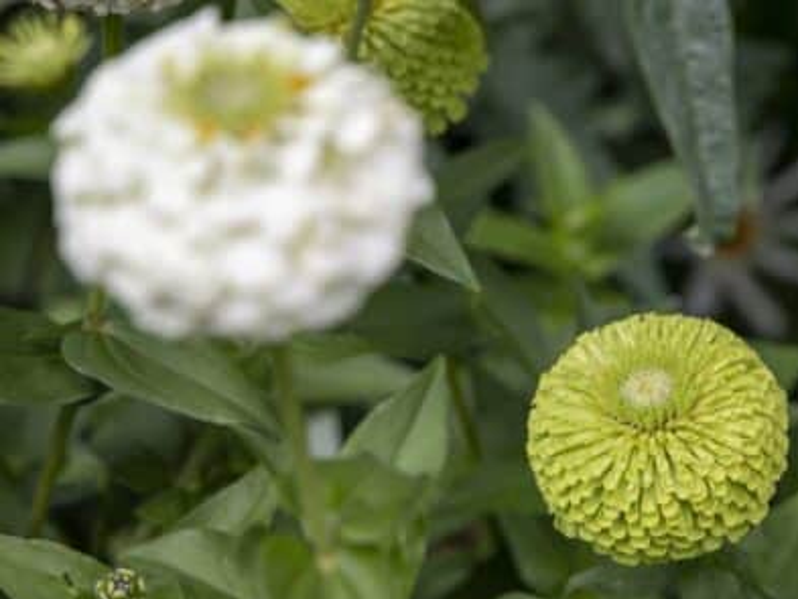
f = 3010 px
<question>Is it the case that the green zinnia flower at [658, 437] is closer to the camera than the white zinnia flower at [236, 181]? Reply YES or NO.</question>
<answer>NO</answer>
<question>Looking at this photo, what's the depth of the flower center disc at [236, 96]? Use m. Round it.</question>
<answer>0.44</answer>
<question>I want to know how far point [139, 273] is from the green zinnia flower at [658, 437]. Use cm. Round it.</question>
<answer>13</answer>
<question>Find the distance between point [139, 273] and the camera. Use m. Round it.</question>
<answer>0.43</answer>
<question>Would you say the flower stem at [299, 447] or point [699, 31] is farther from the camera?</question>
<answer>point [699, 31]</answer>
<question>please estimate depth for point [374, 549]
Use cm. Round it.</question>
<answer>49</answer>
